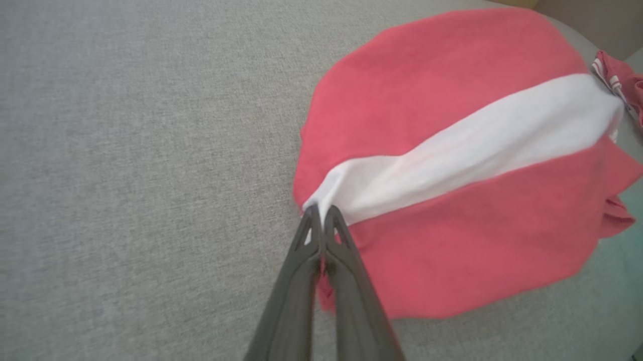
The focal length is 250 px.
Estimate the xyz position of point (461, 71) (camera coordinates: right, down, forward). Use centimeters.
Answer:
(6.7, -5.7, 11.5)

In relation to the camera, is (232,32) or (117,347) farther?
(232,32)

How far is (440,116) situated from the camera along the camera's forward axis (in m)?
0.11

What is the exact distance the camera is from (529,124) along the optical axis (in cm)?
9.9

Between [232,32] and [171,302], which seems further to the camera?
[232,32]

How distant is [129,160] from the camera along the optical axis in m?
0.13

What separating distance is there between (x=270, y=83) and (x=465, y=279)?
164 millimetres

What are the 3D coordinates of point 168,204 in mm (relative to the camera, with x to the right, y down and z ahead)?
(-77, 7, 122)

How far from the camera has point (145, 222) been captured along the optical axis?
117 millimetres

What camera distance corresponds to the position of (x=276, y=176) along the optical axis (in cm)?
14.1

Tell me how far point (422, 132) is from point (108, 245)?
0.506ft

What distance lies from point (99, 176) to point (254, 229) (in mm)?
83

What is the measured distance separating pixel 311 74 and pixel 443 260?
15.3 cm

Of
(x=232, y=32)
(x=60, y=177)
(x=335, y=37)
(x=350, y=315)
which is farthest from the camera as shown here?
(x=335, y=37)

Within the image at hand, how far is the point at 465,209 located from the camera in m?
0.10

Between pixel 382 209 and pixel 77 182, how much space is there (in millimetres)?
149

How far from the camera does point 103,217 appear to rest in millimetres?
113

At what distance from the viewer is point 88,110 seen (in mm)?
135

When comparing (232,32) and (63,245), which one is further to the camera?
(232,32)

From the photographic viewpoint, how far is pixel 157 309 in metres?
0.10

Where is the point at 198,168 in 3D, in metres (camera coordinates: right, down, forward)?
(-0.067, -0.012, 0.133)

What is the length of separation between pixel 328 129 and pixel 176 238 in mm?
90

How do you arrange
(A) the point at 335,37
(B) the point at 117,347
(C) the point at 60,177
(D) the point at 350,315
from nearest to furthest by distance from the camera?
(D) the point at 350,315 < (B) the point at 117,347 < (C) the point at 60,177 < (A) the point at 335,37
